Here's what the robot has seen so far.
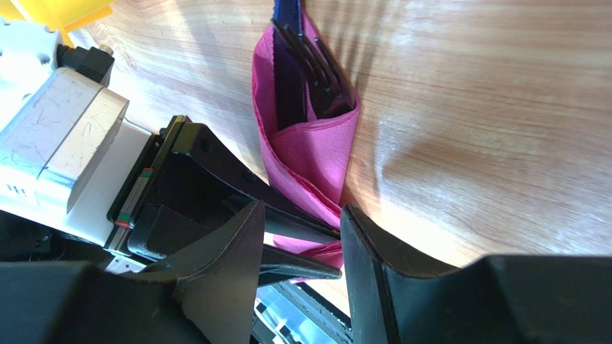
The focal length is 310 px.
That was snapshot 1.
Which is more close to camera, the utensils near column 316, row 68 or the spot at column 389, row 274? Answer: the spot at column 389, row 274
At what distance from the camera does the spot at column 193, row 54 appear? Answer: 198 millimetres
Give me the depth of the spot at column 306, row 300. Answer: 450 millimetres
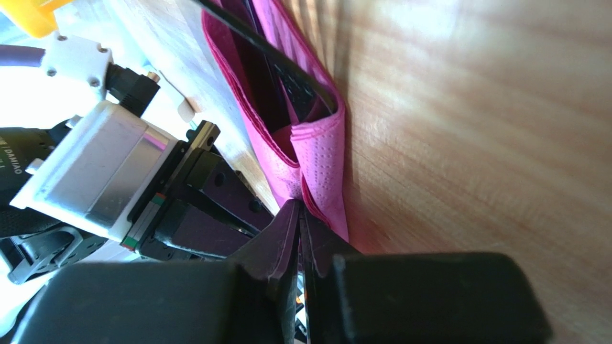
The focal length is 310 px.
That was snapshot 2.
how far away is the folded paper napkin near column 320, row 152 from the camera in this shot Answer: 86 millimetres
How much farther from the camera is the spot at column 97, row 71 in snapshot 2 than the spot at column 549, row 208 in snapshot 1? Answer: 21 millimetres
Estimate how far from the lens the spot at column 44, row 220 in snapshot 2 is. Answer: 176 millimetres
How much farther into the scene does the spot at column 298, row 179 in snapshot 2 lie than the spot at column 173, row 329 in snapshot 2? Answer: 86 millimetres
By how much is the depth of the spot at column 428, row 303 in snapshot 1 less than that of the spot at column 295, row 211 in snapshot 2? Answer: 77 millimetres
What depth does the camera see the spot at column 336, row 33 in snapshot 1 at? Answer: 107 millimetres
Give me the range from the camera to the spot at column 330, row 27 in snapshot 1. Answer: 108 millimetres
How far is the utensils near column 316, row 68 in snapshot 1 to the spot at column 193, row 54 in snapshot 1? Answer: 117 millimetres
